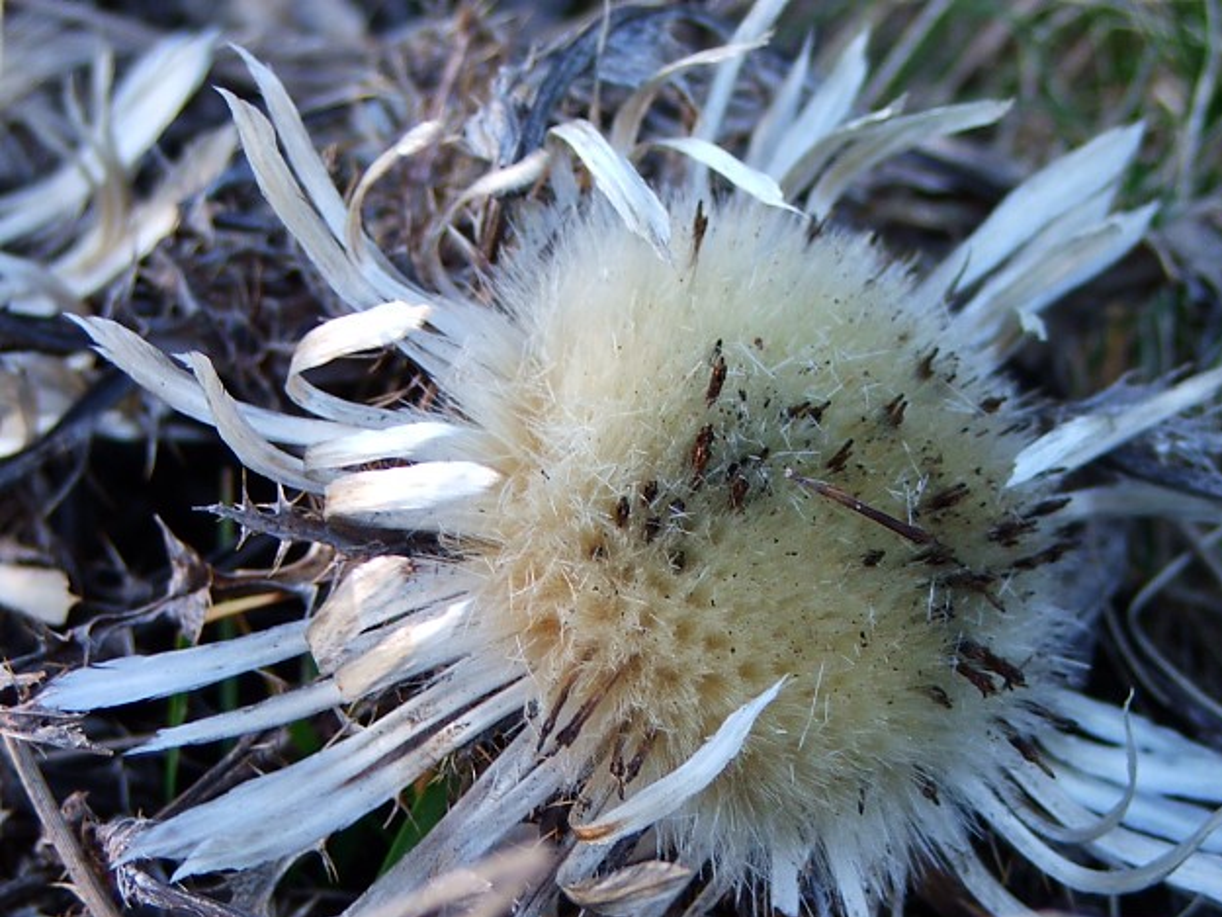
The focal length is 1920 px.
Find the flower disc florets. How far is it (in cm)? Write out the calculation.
Position in the image: (763, 530)
Opposite edges: (599, 208), (921, 847)
Size in pixels = sqrt((921 - 599)^2 + (847 - 208)^2) = 716 px
Real size: about 4.8 cm
Depth = focal length * real size / size in pixels = 1920 * 4.8 / 716 = 12.9 cm
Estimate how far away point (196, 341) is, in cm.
15.1
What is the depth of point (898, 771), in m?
0.13
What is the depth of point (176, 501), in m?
0.16
